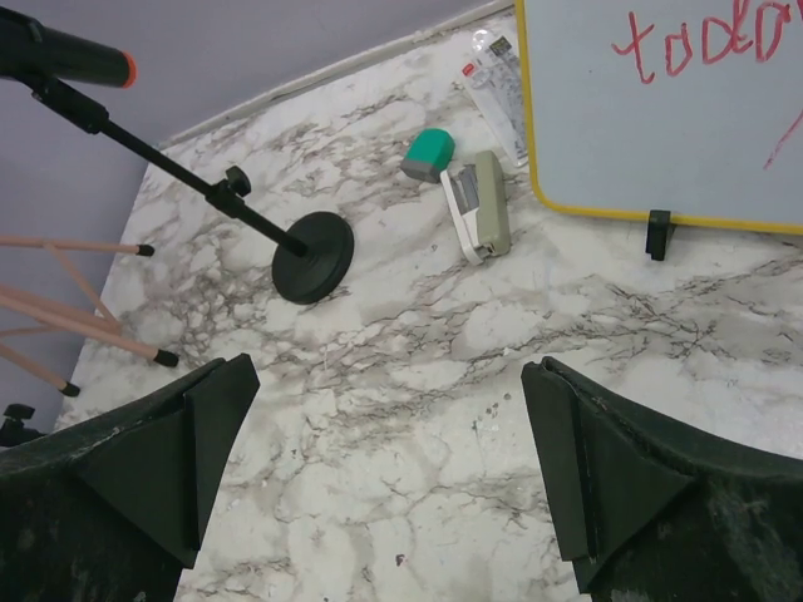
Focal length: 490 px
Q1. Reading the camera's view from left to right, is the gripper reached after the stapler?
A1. no

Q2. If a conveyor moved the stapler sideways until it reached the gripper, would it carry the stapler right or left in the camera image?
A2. left

